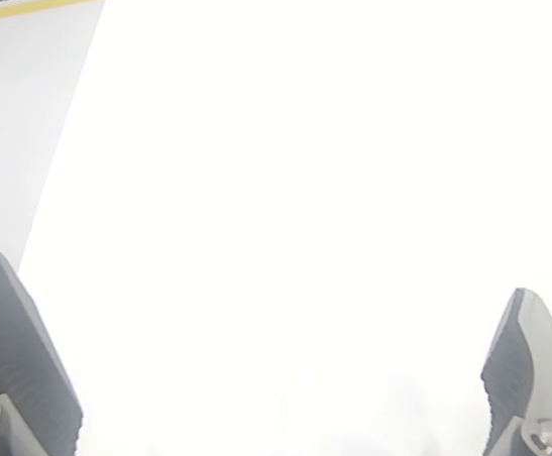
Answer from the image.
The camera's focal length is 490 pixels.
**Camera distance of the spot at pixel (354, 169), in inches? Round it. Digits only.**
12

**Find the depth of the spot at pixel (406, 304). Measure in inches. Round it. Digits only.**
10

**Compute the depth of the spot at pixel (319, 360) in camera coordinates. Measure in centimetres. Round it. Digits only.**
23

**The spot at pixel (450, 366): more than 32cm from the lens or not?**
no

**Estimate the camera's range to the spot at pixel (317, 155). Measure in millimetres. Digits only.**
318

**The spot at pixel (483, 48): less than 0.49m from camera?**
yes

